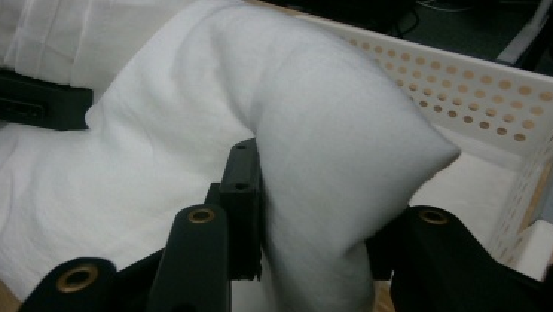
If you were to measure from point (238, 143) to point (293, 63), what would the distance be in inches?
1.12

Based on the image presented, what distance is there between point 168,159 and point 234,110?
0.04 m

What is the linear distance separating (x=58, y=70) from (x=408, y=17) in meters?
1.93

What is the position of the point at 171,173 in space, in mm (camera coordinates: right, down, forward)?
(-38, 6, 117)

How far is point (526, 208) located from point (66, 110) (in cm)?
28.0

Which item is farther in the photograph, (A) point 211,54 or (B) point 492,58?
(B) point 492,58

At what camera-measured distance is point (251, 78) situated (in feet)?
0.32

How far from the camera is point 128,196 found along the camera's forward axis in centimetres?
11.8

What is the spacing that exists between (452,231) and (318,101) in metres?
0.04

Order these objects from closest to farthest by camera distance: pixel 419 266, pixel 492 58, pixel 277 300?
pixel 419 266 → pixel 277 300 → pixel 492 58

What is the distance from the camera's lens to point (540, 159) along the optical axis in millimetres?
261

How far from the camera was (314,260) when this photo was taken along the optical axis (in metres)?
0.08

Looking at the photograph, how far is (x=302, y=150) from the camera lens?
7.8 cm

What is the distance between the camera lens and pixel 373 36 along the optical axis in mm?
337

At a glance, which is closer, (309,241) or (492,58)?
(309,241)

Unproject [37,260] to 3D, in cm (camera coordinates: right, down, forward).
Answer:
(-9.1, 4.0, 11.9)

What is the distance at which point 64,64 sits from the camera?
14.3 centimetres

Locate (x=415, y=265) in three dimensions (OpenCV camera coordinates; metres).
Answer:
(0.027, 0.021, 0.063)

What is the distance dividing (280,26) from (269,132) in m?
0.04

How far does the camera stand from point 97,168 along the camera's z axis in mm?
130

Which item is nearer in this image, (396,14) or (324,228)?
(324,228)

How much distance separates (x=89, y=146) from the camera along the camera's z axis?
0.465 feet

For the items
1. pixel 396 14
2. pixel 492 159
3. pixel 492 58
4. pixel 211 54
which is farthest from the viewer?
pixel 396 14
